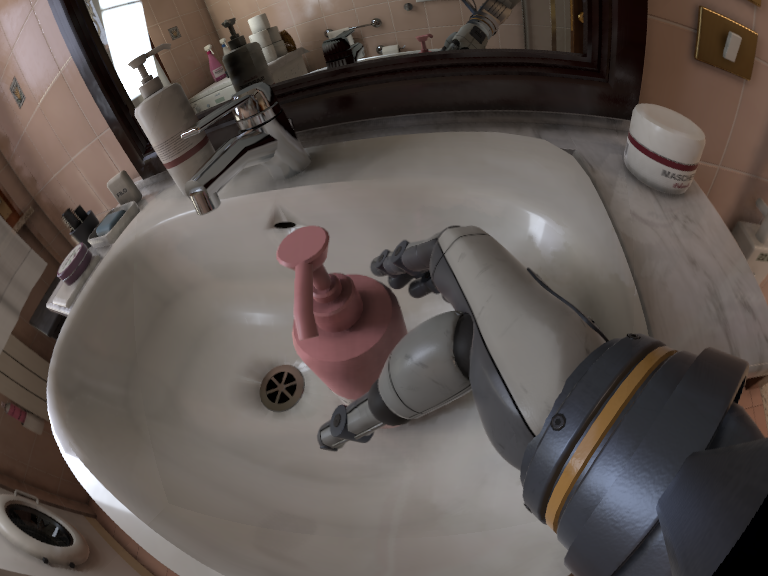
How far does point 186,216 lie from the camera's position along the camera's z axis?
13.25 inches

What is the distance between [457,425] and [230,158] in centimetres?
27.8

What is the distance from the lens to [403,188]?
26.1 centimetres

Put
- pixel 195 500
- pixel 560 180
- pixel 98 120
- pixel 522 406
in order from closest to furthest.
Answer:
pixel 522 406 → pixel 195 500 → pixel 560 180 → pixel 98 120

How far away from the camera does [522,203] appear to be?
0.713 ft

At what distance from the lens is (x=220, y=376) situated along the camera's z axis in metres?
0.34

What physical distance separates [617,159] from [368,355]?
1.074 ft

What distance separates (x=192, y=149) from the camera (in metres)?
0.31

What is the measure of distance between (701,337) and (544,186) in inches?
6.47

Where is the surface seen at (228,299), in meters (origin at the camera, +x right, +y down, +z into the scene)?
(-0.203, 0.015, 0.382)

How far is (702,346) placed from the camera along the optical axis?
0.13 meters

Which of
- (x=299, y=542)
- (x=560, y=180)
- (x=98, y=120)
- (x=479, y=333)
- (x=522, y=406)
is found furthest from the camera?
(x=98, y=120)

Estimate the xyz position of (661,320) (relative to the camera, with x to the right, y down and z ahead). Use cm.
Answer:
(18.1, 2.1, 15.2)

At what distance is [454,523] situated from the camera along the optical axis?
0.16 metres

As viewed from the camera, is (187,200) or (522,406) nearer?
(522,406)

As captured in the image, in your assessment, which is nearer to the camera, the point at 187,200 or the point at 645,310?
the point at 645,310

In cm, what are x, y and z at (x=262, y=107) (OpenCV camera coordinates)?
(-10.8, -16.0, 23.8)

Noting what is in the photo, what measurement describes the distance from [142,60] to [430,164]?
354 millimetres

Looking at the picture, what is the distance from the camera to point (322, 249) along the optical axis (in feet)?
0.43

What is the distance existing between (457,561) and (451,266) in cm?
15.0

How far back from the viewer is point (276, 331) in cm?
35.9

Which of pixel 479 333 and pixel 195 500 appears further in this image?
pixel 195 500

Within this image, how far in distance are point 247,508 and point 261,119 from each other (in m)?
0.33
